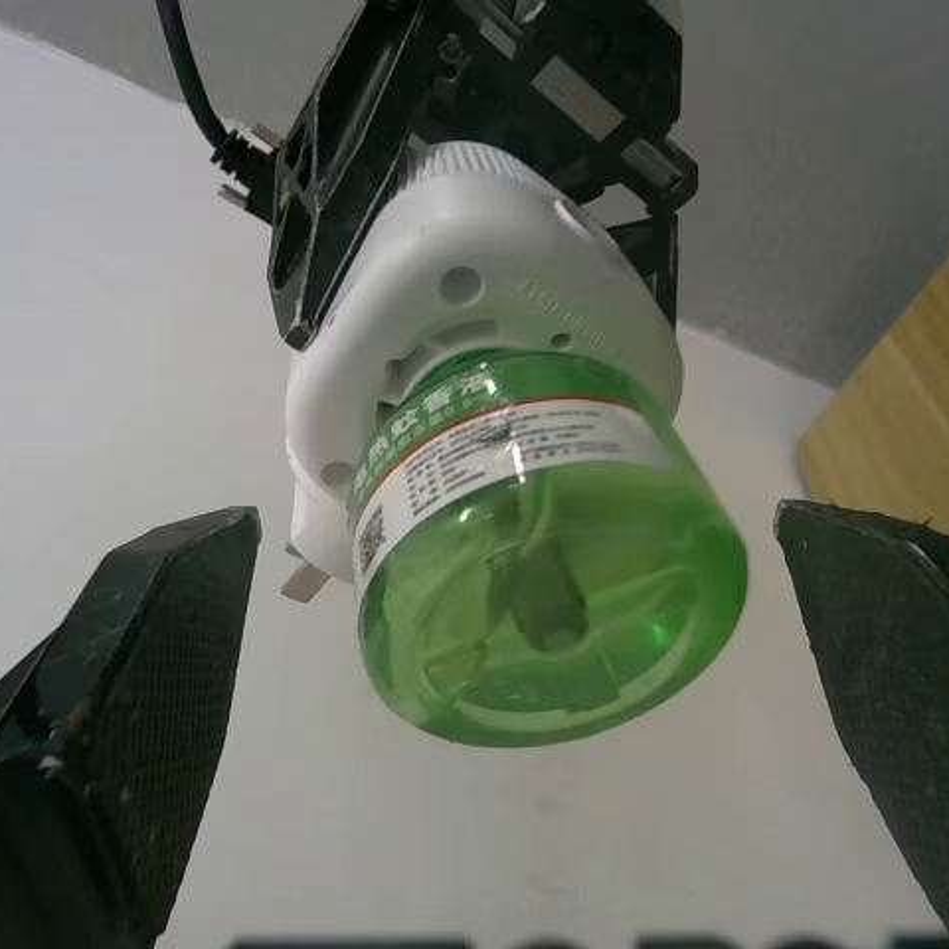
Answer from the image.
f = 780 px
depth of the green translucent plastic liquid bottle
Reply in plain English. It's roughly 9.0 centimetres from the lens.
Ignore everything else; how wide is the green translucent plastic liquid bottle? Reply in plain English. About 4.8 centimetres, judging by the image.
